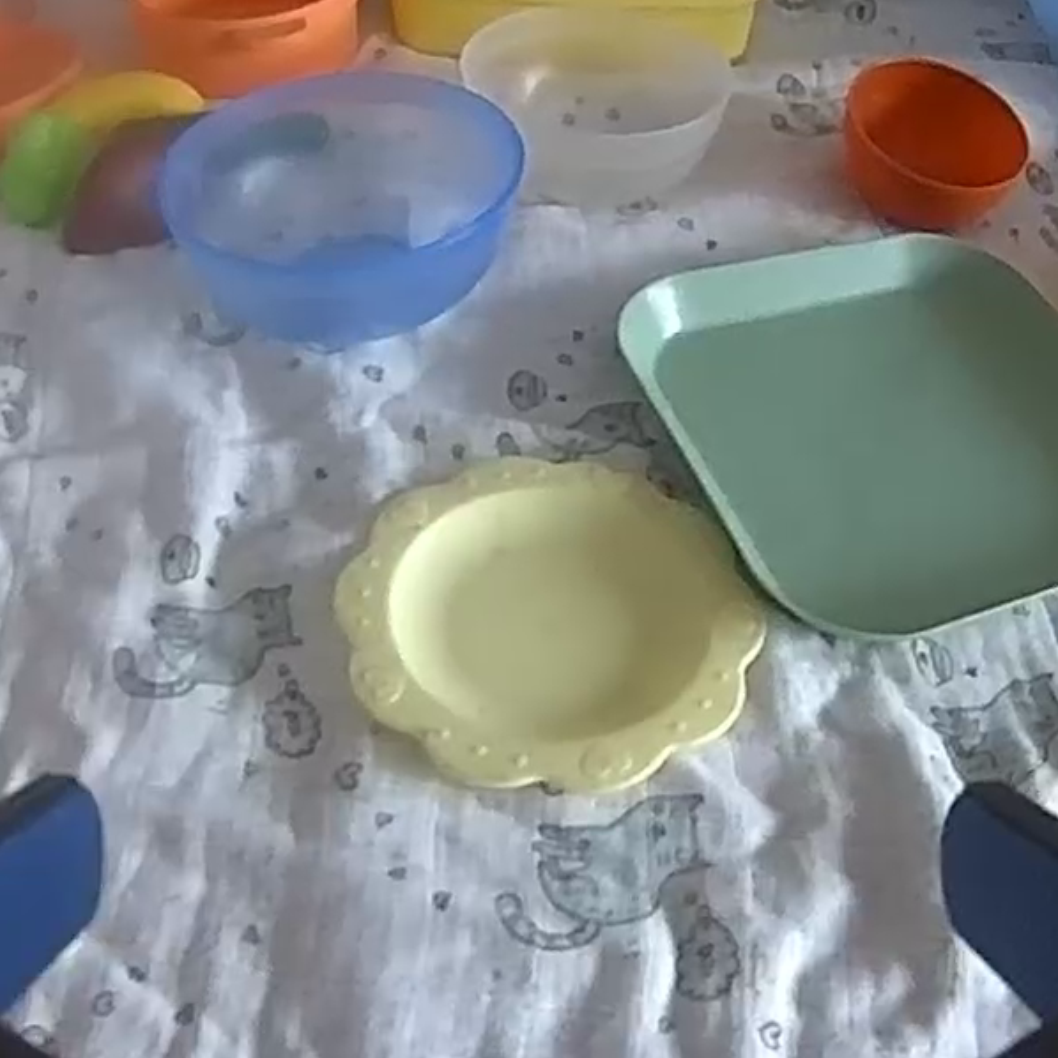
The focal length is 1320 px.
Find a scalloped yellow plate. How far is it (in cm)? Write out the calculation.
Location: (549, 627)
Edges: (334, 616), (767, 635)
Size in the image = sqrt((767 - 334)**2 + (635 - 616)**2) = 433 px
Actual size ~ 10.2 cm
Distance from the camera = focal length * actual size / size in the image = 1320 * 10.2 / 433 = 31.1 cm
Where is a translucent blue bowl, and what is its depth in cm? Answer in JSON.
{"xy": [345, 206], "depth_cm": 42.3}
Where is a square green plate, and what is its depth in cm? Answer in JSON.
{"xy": [912, 432], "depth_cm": 36.6}
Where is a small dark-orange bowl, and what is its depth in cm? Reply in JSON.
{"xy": [938, 140], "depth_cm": 44.7}
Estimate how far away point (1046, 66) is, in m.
0.520
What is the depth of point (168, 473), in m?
0.345
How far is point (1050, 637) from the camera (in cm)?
31.6
